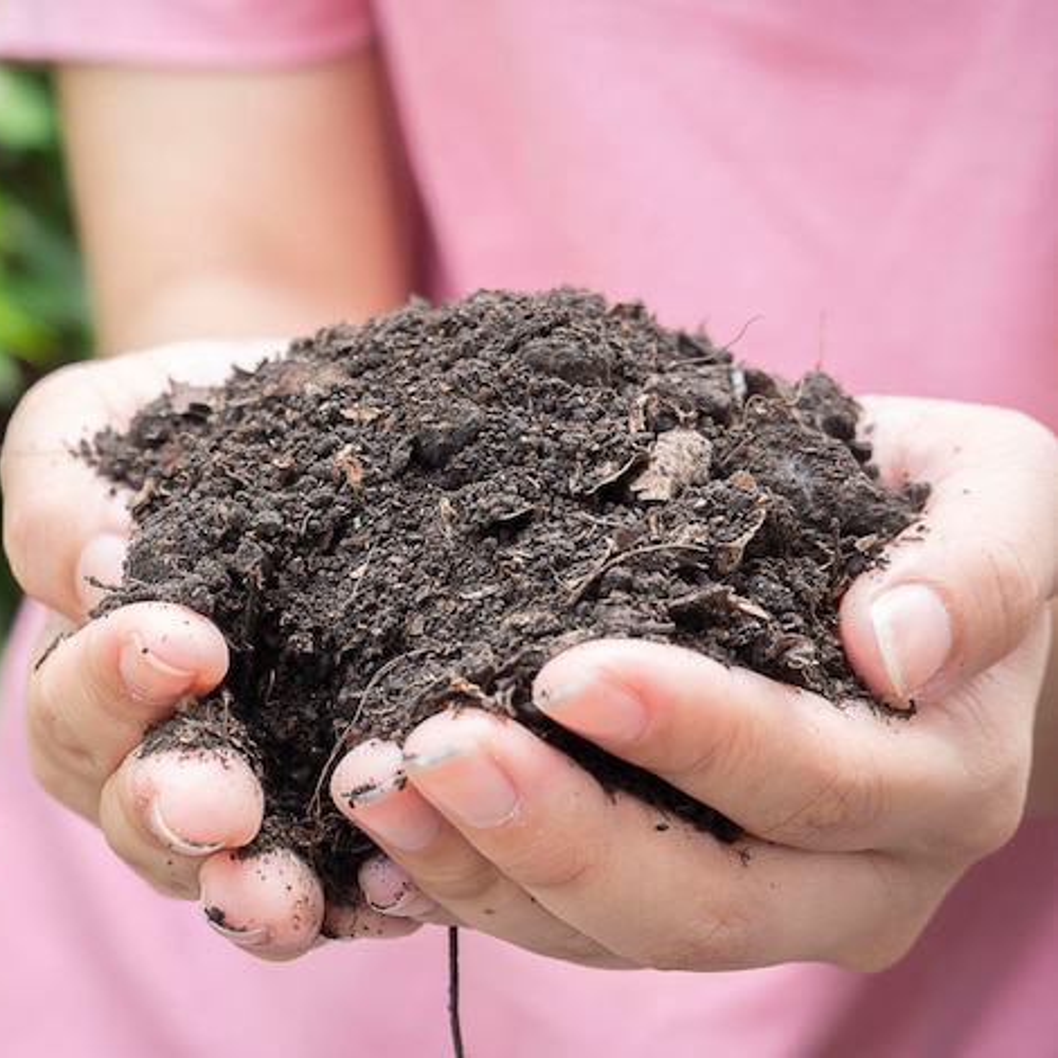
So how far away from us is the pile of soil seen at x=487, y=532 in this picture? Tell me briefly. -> About 318 millimetres from the camera.
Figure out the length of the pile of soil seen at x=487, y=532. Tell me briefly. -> About 115 millimetres.
